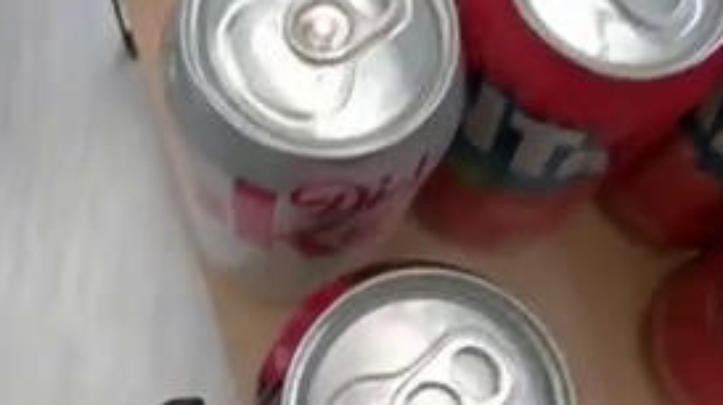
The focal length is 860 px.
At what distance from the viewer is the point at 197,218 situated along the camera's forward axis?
0.239 m

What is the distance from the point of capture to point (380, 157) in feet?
0.554

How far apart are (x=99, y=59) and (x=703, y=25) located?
239 mm

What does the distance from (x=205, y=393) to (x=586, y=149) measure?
0.175 m

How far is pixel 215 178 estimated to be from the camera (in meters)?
0.182

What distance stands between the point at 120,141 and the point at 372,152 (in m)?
0.194

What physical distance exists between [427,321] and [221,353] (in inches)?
6.77

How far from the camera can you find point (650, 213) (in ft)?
0.897

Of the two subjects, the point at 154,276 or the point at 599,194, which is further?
the point at 154,276

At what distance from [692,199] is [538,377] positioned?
120mm

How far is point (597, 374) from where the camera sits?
11.08 inches

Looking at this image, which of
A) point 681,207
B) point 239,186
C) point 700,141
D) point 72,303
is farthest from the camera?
point 72,303

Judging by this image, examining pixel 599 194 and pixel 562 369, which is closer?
pixel 562 369

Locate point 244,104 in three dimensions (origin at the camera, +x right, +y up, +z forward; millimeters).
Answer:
(-22, 18, 167)

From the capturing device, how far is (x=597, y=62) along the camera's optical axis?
17.8cm

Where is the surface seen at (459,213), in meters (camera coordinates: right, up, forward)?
(0.030, -0.004, 0.258)

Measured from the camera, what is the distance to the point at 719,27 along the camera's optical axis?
0.183m

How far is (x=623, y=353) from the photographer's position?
284 mm

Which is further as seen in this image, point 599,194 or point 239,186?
point 599,194

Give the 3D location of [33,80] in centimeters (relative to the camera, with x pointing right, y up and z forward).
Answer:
(-12.6, 4.6, 34.0)

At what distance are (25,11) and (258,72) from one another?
0.715 ft

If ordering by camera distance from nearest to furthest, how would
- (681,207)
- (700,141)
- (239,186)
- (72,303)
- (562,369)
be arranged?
(562,369) < (239,186) < (700,141) < (681,207) < (72,303)

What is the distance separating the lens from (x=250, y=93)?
0.550 feet
